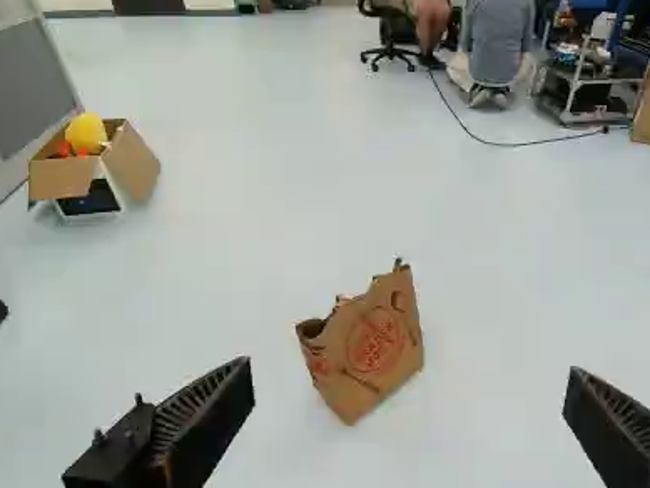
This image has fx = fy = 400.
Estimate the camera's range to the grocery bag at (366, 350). 0.99 m
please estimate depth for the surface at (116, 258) 1.74 m
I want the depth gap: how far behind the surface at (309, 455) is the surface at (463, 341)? 0.22 m
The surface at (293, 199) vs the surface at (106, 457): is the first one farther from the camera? yes
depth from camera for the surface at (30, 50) 2.45 m
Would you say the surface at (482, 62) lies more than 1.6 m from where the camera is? yes
